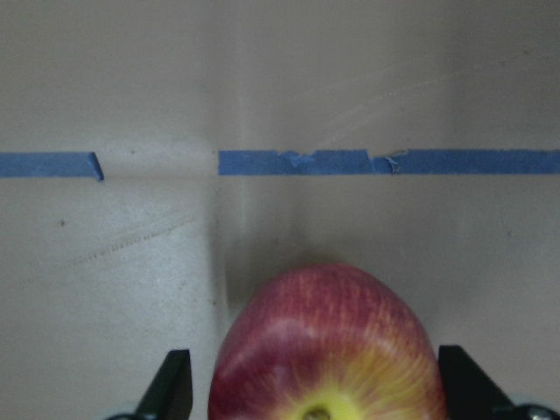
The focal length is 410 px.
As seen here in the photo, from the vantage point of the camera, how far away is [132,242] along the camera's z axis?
17.0 cm

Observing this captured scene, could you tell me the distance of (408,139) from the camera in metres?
0.161

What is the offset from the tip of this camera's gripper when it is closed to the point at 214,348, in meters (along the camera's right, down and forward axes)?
(-0.041, 0.003, 0.018)

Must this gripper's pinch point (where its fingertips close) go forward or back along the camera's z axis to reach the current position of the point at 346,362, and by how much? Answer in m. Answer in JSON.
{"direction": "back", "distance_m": 0.042}

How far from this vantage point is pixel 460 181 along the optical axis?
0.164m

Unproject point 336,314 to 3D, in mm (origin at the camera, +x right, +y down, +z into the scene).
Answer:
(17, 32, 125)

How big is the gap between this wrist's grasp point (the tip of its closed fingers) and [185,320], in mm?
56

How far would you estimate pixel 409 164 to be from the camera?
6.42 inches

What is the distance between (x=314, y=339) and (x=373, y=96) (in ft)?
0.309

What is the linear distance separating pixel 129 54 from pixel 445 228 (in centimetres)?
14.4

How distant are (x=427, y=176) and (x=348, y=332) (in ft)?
0.249

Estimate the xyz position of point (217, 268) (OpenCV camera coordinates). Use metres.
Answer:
(-0.027, 0.024, 0.171)

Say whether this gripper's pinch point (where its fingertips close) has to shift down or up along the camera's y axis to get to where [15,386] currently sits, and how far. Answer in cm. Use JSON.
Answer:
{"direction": "down", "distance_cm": 2.2}

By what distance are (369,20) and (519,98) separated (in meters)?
0.066

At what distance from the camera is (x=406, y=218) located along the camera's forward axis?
167 millimetres

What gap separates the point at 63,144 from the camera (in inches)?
6.39

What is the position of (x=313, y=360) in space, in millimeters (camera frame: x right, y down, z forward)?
(9, 44, 119)

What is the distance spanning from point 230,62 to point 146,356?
0.130 meters

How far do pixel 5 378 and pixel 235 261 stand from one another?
119mm

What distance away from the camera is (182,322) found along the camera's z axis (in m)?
0.176

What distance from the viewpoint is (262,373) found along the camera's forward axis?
4.71 inches

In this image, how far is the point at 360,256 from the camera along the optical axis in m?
0.170
